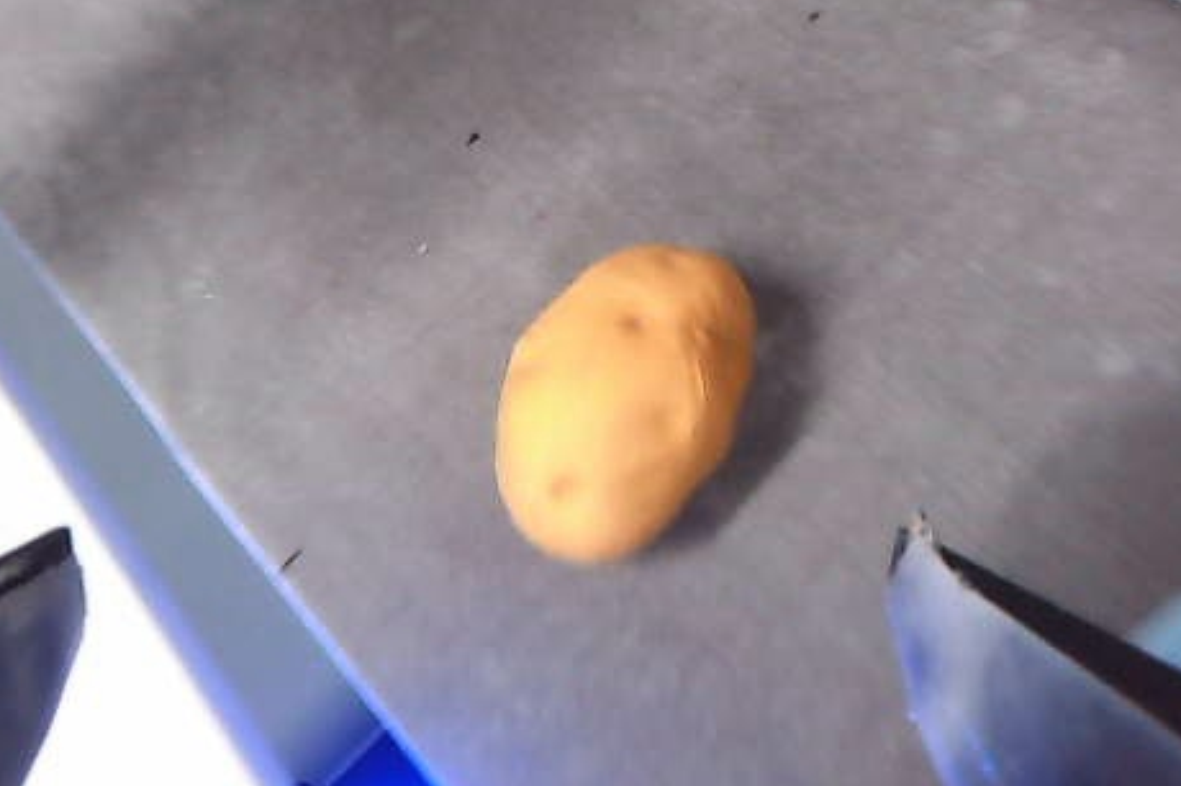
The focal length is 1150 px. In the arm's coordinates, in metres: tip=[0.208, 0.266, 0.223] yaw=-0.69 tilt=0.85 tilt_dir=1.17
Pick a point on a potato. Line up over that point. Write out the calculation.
Potato: at (627, 378)
Where the gripper would land: (726, 742)
Gap right in the picture ~ -0.010 m
Gap up in the picture ~ 0.083 m
Picture right, in the arm's axes = (cos(yaw), sin(yaw)) = (cos(-0.69), sin(-0.69)) = (0.771, -0.637)
Picture up, in the arm's axes = (-sin(yaw), cos(yaw)) = (0.637, 0.771)
Move = gap right * picture right + gap up * picture up = -0.010 * (0.771, -0.637) + 0.083 * (0.637, 0.771) = (0.045, 0.070) m
New position = tip + move = (0.208, 0.266) + (0.045, 0.070) = (0.253, 0.336) m
Distance to move = sqrt(0.045**2 + 0.070**2) = 0.083 m
Lined up to begin with (within 0.02 m)? 0.083 >= 0.02, so no
